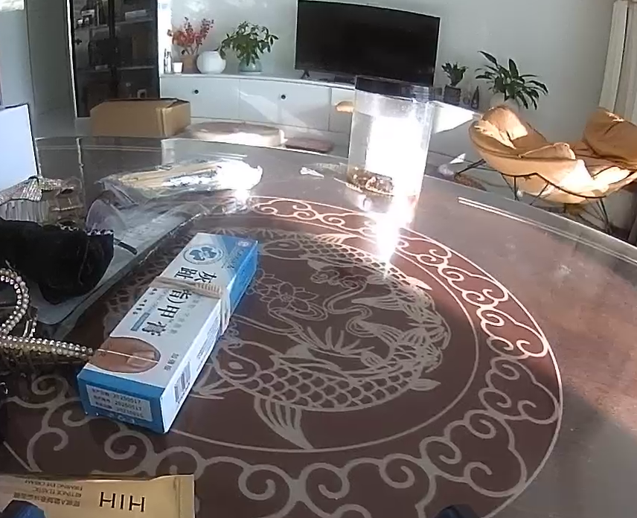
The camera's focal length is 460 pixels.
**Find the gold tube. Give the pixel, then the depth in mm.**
x=80, y=505, 121 millimetres

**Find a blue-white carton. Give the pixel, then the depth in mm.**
x=172, y=331, 195 millimetres

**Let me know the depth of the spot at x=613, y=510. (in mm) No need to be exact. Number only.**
160

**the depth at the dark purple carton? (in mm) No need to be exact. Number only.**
no dark purple carton in view

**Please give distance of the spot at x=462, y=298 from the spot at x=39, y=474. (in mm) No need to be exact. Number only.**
271

